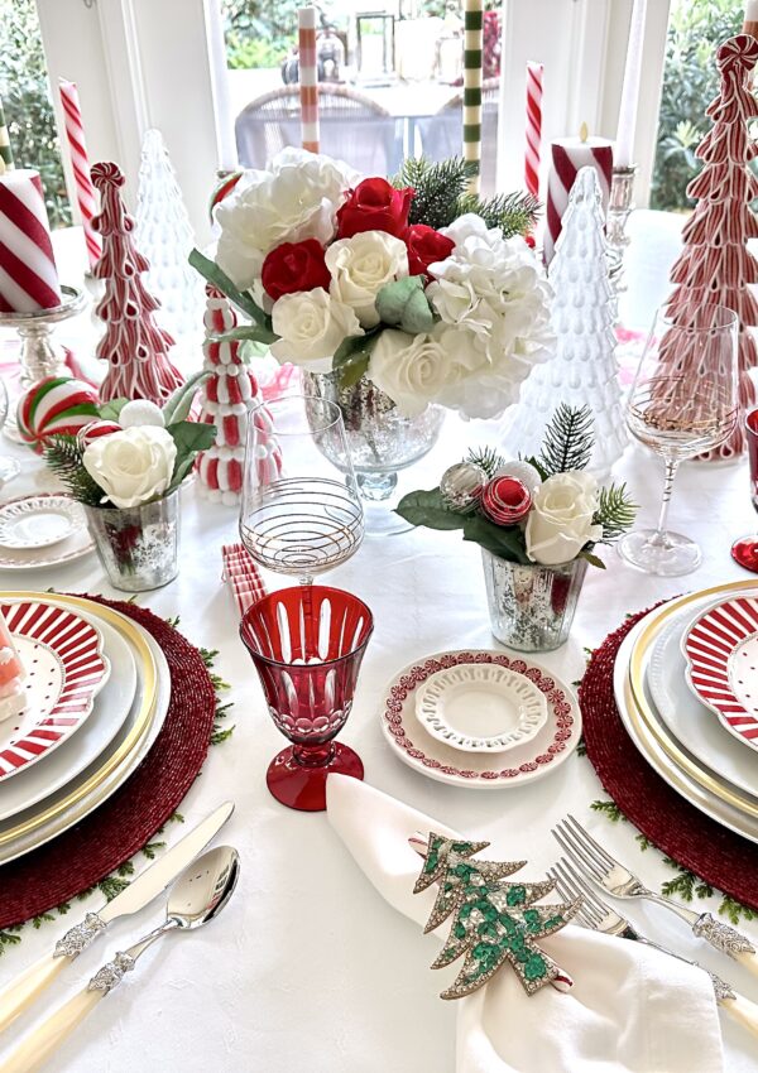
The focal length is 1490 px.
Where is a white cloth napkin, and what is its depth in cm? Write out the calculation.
Location: (550, 1021)
Endpoints: (330, 821), (720, 1071)
Size in the image = √((720 - 330)² + (1071 - 821)²) = 463 px
Real size ≈ 28.2 cm
Distance = focal length · real size / size in the image = 1490 · 28.2 / 463 = 90.8 cm
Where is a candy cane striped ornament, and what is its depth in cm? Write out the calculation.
Location: (228, 408)
Endpoints: (212, 287), (235, 501)
Size in the image = √((235 - 212)² + (501 - 287)²) = 215 px
Real size ≈ 21.2 cm
Distance = focal length · real size / size in the image = 1490 · 21.2 / 215 = 146.9 cm
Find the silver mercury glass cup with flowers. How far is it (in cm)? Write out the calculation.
Location: (384, 301)
Endpoints: (244, 176), (509, 403)
Size in the image = √((509 - 244)² + (403 - 176)²) = 349 px
Real size ≈ 28.6 cm
Distance = focal length · real size / size in the image = 1490 · 28.6 / 349 = 122.1 cm
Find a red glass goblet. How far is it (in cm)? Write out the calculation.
Location: (308, 683)
Endpoints: (308, 585), (308, 809)
Size in the image = 809 - 585 = 224 px
Real size ≈ 16.7 cm
Distance = focal length · real size / size in the image = 1490 · 16.7 / 224 = 111.1 cm
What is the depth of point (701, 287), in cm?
153.3
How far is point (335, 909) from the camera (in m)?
1.016
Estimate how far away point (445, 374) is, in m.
1.201
